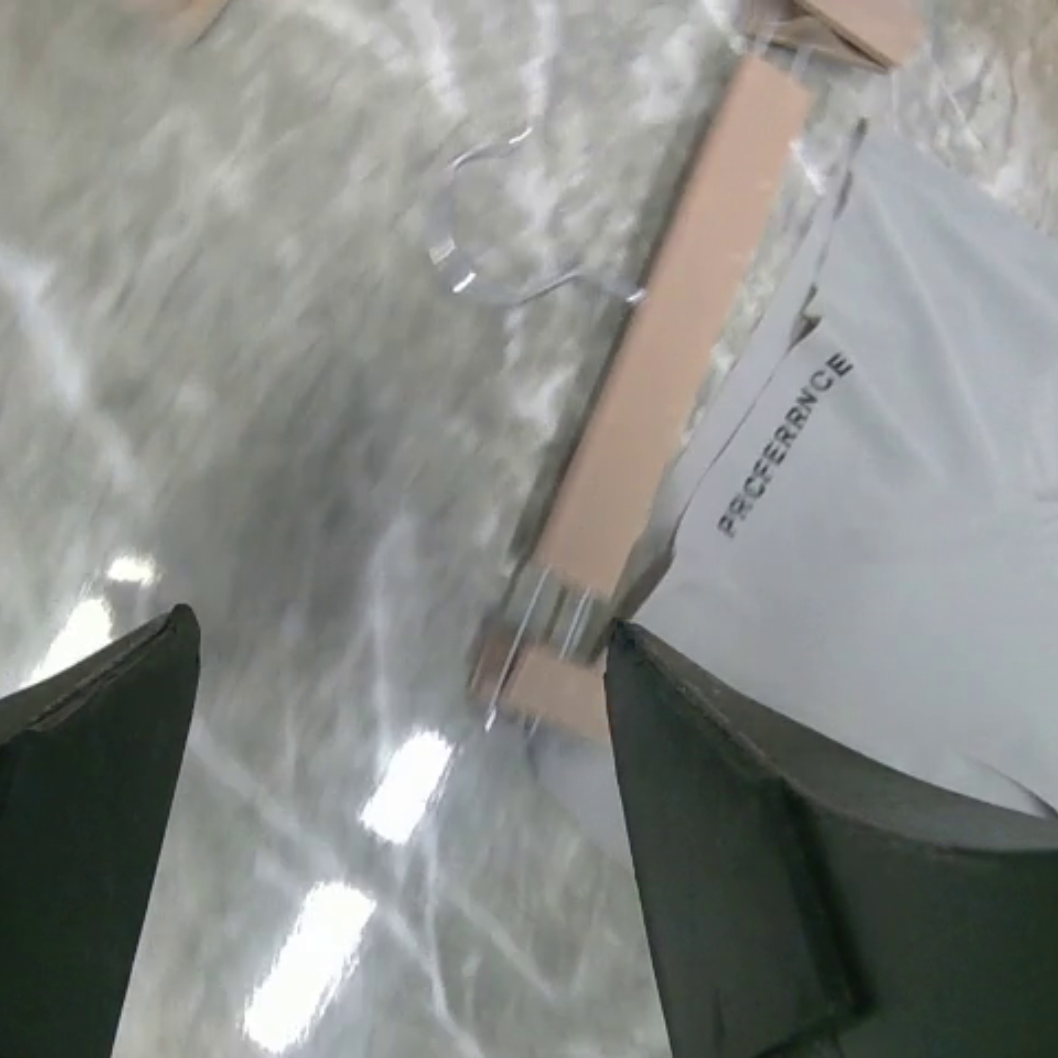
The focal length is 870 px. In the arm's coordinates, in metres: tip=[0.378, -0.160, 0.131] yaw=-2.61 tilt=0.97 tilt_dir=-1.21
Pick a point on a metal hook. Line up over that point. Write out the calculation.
Metal hook: pixel (450, 258)
Spot straight below the gripper: (323, 616)
Gap right in the picture ≈ 0.038 m
Gap up in the picture ≈ 0.116 m
Picture right, in the arm's axes = (cos(yaw), sin(yaw)) = (cos(-2.61), sin(-2.61)) = (-0.862, -0.507)
Picture up, in the arm's axes = (-sin(yaw), cos(yaw)) = (0.507, -0.862)
Move = gap right × picture right + gap up × picture up = 0.038 × (-0.862, -0.507) + 0.116 × (0.507, -0.862) = (0.026, -0.119) m
New position = tip + move = (0.378, -0.160) + (0.026, -0.119) = (0.404, -0.279) m
Distance to move = √(0.026² + (-0.119)²) = 0.122 m
Already lined up (within 0.02 m)? 0.122 ≥ 0.02, so no
